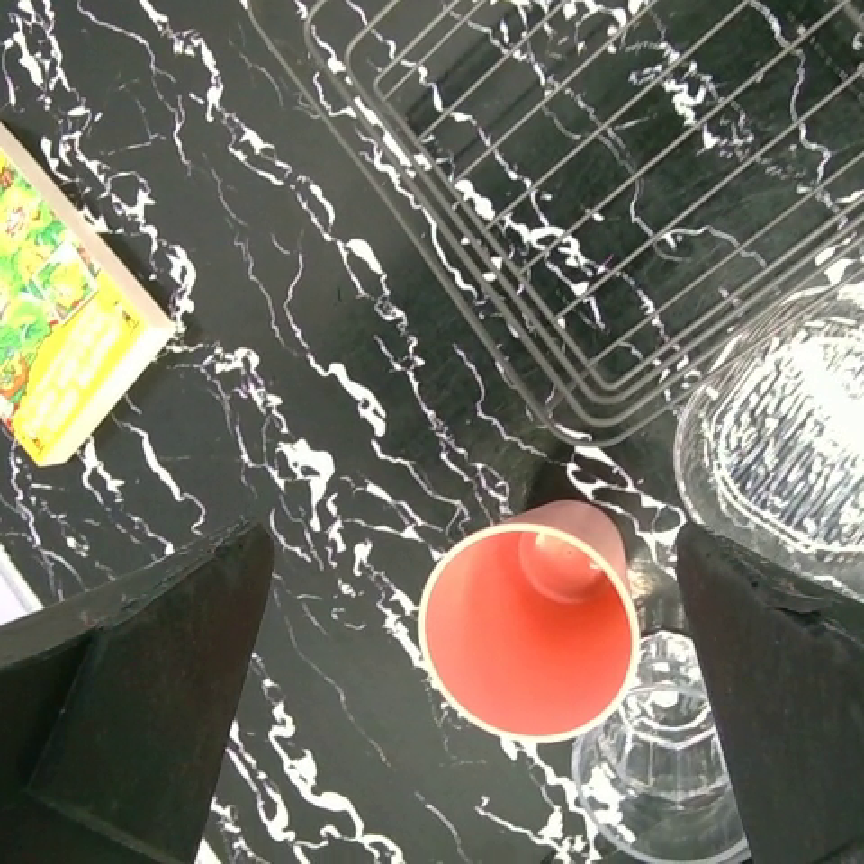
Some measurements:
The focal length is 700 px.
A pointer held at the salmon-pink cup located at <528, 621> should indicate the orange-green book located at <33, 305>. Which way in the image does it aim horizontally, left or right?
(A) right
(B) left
B
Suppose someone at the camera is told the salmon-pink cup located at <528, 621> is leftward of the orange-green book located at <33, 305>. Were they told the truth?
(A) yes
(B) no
B
